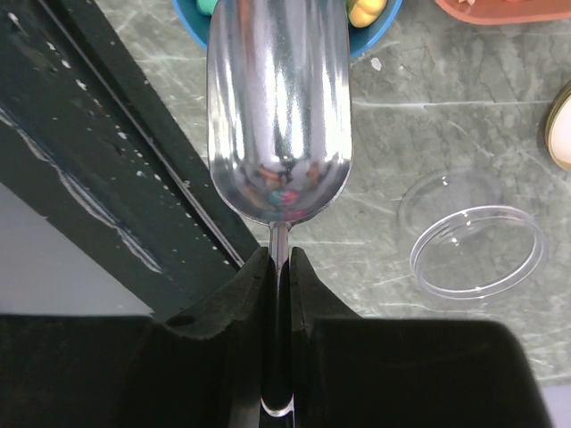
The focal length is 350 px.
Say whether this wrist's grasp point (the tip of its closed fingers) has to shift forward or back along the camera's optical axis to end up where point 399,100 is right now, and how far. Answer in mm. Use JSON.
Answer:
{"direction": "forward", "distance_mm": 73}

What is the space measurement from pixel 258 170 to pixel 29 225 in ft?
0.90

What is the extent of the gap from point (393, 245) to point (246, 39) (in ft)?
0.76

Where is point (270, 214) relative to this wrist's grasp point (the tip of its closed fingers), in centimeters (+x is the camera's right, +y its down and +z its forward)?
(-0.3, -1.8, -1.6)

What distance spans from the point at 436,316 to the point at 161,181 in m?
0.31

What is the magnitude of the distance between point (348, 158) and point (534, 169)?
7.59 inches

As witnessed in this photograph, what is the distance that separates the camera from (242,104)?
12.8 cm

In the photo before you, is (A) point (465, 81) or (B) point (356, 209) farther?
(B) point (356, 209)

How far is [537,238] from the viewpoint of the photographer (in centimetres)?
29.7

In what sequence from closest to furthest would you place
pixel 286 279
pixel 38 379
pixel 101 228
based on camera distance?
pixel 38 379 → pixel 286 279 → pixel 101 228

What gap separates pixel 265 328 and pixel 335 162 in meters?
0.07

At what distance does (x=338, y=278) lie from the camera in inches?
13.35

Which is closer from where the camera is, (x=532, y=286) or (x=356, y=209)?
(x=356, y=209)

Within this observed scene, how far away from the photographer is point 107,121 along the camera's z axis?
237mm

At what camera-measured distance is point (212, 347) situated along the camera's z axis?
0.04 m

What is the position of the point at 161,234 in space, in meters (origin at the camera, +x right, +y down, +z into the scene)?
(-0.113, 0.020, 0.305)

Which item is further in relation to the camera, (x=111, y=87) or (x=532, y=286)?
(x=532, y=286)

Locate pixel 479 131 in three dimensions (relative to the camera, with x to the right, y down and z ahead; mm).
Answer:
(126, -54, 234)

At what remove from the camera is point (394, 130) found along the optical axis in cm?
23.6

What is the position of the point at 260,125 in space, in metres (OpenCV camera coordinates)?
(-0.011, -0.032, 0.128)

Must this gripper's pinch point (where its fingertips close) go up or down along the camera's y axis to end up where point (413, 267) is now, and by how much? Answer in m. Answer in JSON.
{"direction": "down", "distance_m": 0.031}

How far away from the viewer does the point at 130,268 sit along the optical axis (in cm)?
33.1

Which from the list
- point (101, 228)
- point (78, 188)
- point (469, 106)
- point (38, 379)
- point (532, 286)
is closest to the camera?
point (38, 379)

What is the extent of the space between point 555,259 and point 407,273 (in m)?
0.13

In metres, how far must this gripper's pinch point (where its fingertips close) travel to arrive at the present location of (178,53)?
0.14

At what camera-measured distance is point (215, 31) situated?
0.13 meters

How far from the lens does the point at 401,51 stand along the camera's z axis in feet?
0.67
